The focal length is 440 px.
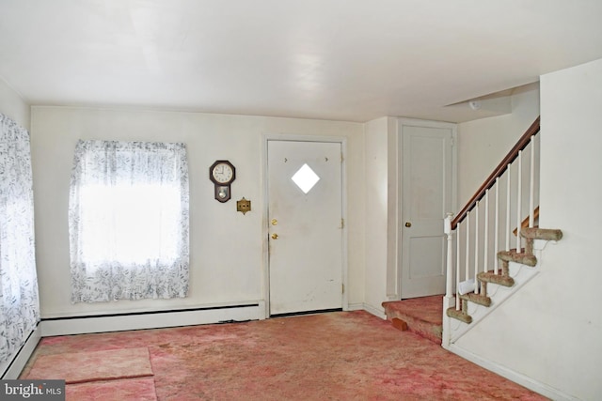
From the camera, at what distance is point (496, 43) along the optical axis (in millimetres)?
2559

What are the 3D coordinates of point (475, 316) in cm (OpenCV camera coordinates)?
(145, 97, 370)

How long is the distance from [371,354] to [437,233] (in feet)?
6.43

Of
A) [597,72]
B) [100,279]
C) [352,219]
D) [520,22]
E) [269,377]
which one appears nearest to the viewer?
[520,22]

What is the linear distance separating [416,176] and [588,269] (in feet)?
8.15

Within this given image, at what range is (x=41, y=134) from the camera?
440 centimetres

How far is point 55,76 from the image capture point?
129 inches

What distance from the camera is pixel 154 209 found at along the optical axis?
461cm

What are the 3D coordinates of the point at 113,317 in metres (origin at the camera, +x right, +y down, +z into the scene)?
(-1.93, 1.21, 4.58)

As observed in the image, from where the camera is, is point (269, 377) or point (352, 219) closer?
point (269, 377)

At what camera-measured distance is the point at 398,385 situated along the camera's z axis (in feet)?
10.8

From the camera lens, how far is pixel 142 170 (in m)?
4.58

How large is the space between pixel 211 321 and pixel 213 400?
6.04ft

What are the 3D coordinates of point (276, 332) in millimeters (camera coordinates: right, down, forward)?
(-256, 1363, 4570)

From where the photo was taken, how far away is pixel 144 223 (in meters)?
4.57

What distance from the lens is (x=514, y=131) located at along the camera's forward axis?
193 inches

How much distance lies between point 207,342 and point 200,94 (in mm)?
2324

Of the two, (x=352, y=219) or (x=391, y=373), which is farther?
(x=352, y=219)

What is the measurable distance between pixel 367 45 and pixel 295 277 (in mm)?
3186

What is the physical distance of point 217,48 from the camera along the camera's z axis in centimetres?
263

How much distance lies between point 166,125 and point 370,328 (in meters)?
3.05

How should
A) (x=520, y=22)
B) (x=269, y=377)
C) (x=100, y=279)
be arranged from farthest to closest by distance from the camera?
(x=100, y=279), (x=269, y=377), (x=520, y=22)

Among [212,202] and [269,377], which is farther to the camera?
[212,202]
